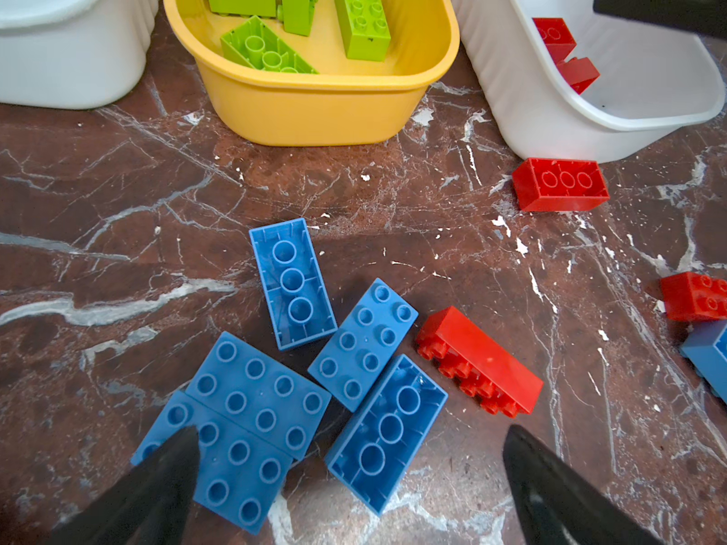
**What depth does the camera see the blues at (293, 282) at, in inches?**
7

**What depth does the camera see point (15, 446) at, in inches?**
5

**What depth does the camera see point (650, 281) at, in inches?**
10

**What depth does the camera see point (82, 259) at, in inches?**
6

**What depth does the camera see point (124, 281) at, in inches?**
7

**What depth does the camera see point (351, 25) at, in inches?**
9

